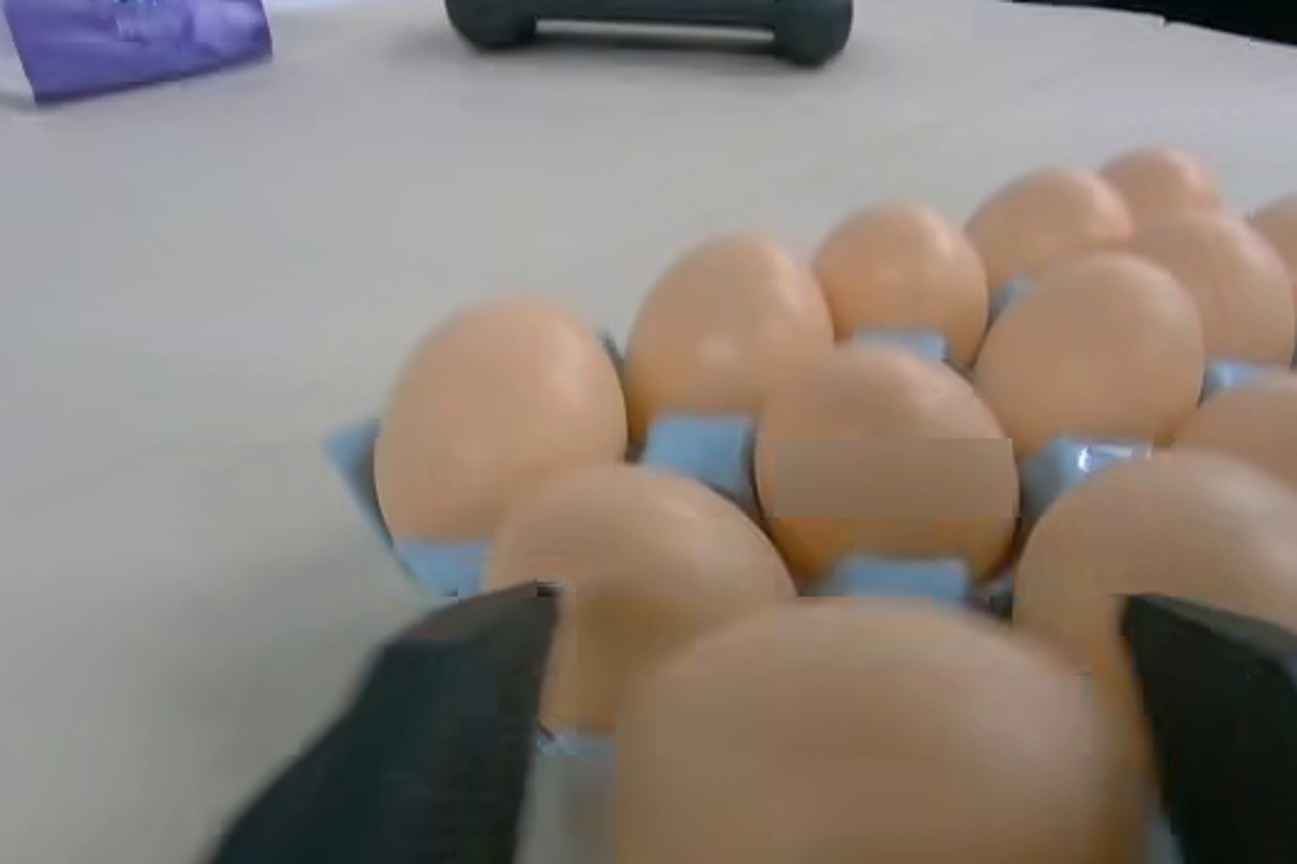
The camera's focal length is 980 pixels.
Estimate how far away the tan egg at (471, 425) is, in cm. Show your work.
Actual size ≈ 4.3 cm
Edges: (373, 484), (603, 348)
Apparent size = √((603 − 373)² + (484 − 348)²) = 267 px
Distance from the camera = focal length × actual size / apparent size = 980 × 4.3 / 267 = 15.8 cm
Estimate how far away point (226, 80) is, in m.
0.483
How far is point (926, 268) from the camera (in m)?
0.182
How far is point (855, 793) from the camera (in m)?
0.079
